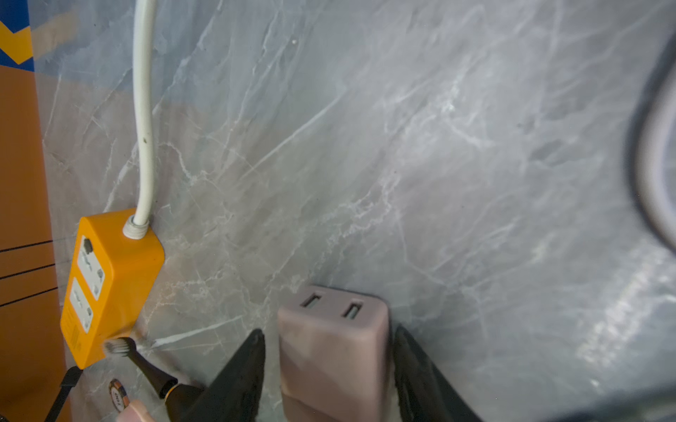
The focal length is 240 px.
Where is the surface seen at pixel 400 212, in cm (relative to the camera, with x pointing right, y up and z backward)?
(2.6, -0.2, -9.0)

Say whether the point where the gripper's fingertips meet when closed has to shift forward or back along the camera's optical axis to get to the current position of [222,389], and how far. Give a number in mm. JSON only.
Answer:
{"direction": "back", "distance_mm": 30}

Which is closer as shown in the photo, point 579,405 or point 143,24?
point 579,405

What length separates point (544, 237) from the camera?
0.232 ft

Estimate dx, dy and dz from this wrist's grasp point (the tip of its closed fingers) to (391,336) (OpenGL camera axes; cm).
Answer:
(2.5, 0.0, -0.4)

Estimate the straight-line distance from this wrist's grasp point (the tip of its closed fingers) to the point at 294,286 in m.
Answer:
0.033

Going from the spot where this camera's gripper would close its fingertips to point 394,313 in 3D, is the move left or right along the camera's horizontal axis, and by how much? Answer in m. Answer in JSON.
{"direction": "right", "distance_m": 0.026}

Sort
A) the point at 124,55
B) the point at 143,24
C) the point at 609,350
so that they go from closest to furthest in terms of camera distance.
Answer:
the point at 609,350
the point at 143,24
the point at 124,55

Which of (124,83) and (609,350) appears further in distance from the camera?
(124,83)

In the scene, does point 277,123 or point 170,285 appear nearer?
point 277,123

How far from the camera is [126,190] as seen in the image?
18.7 centimetres

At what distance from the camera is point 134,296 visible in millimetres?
184

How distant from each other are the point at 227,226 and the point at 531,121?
0.460 ft

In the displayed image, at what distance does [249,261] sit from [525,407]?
12.8 cm

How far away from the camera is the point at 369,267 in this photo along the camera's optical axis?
99 mm

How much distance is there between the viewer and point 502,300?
0.078m

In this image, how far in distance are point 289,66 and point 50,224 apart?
409 mm

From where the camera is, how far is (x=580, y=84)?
63 mm

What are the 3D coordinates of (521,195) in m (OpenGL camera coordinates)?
(0.058, 0.003, -0.072)

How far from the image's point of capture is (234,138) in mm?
124

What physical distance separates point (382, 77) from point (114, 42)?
0.196 metres

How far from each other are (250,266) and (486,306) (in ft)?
0.364

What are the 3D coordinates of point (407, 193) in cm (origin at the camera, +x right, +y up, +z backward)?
(2.8, 0.5, -8.7)

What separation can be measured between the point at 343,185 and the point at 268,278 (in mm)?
65

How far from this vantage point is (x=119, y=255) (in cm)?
15.4

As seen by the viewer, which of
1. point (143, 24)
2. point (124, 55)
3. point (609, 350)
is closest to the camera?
point (609, 350)

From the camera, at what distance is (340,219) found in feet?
0.334
